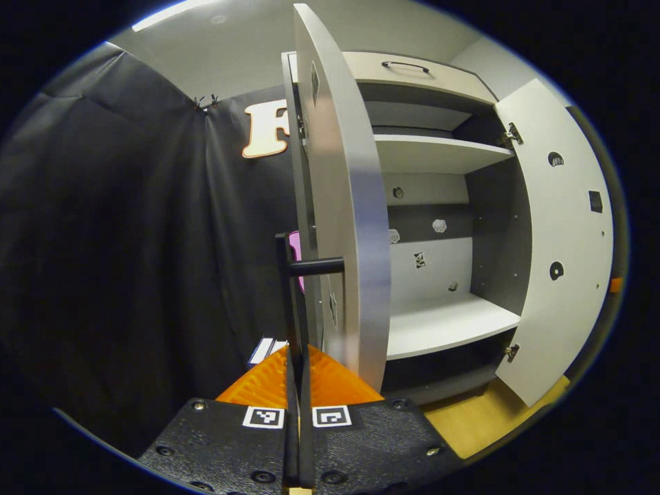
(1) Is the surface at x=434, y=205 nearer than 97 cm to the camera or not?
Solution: Yes.
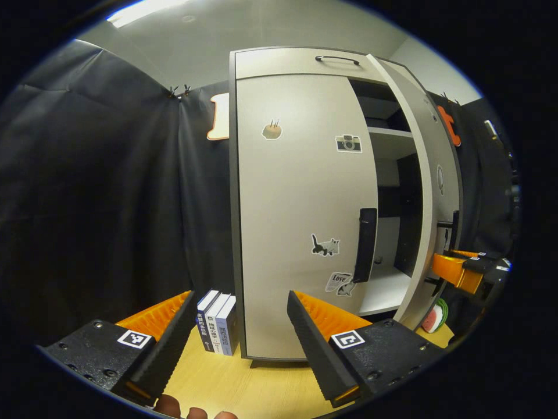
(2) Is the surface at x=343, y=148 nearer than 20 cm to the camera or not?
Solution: No.
